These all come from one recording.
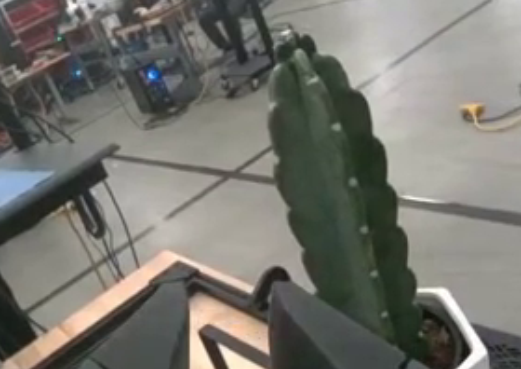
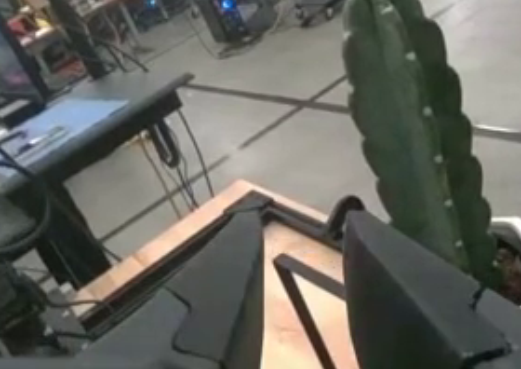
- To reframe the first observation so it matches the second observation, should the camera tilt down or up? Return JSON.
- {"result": "down"}
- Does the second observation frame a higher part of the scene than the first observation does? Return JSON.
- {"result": "no"}
